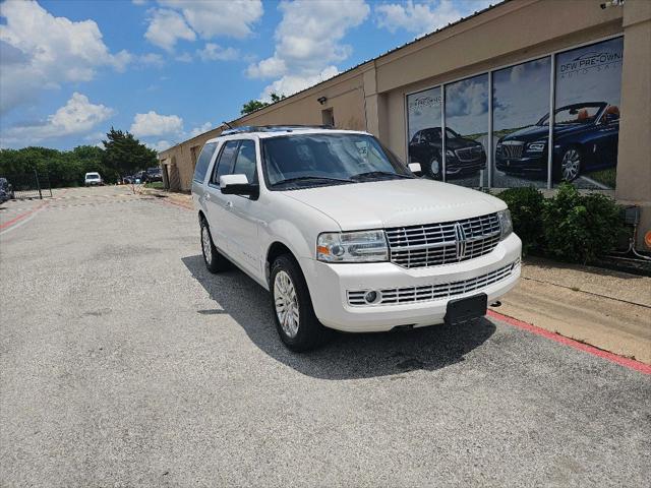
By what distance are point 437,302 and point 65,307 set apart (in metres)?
4.53

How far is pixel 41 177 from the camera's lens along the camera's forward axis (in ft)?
186

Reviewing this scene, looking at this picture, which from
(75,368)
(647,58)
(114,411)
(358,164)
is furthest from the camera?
(647,58)

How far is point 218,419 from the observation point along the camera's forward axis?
309 cm

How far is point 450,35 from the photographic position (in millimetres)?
9344

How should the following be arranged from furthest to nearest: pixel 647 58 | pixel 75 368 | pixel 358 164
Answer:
pixel 647 58 → pixel 358 164 → pixel 75 368

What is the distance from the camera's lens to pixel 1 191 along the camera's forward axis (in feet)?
90.7

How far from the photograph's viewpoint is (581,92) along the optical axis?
24.4 ft

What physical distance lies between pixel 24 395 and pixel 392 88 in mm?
10044

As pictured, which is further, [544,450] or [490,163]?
[490,163]

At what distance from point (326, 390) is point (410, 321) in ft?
2.54

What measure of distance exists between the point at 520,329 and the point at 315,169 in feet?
7.83

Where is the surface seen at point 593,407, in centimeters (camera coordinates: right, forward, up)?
(172, 307, -105)

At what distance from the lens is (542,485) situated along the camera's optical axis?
238 cm

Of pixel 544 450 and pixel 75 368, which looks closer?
pixel 544 450

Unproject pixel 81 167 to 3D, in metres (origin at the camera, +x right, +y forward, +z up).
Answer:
(-39.53, 77.62, 12.46)

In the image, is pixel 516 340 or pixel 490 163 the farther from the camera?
pixel 490 163

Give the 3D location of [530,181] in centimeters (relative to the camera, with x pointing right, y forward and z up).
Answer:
(367, 857, 112)

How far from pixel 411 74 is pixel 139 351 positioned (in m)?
8.74

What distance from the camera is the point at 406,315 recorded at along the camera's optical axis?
3.35 metres

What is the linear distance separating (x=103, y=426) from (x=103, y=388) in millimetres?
567

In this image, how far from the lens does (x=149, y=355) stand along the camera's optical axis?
13.7ft

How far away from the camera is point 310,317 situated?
3.71 m
